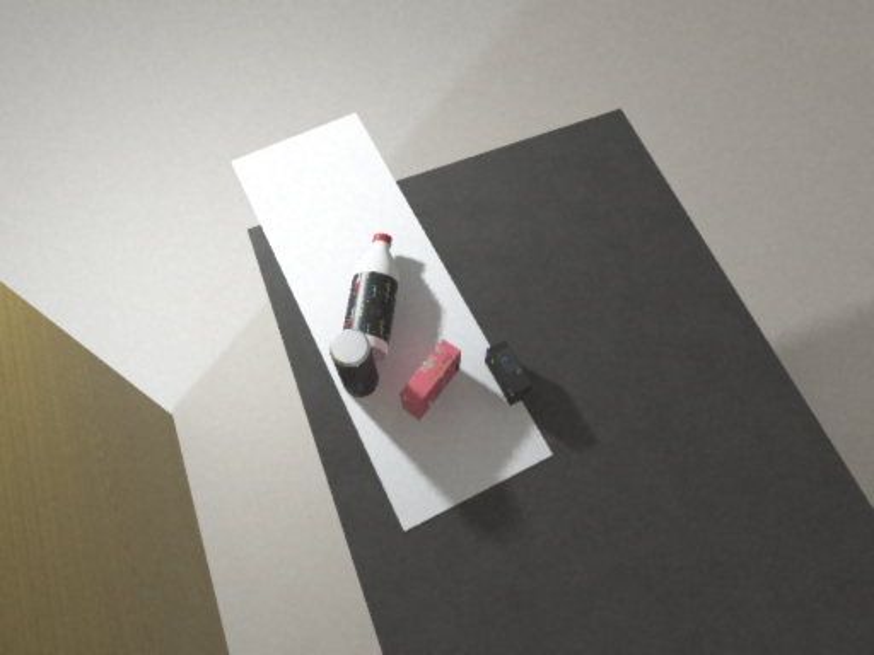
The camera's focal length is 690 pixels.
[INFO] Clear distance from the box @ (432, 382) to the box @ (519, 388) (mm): 37 millimetres
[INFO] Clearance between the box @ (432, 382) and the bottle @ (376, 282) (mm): 58 millimetres
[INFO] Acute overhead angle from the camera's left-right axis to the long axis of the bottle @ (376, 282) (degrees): 83°
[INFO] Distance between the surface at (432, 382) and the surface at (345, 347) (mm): 130 millimetres
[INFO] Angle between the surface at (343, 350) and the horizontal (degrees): 1°
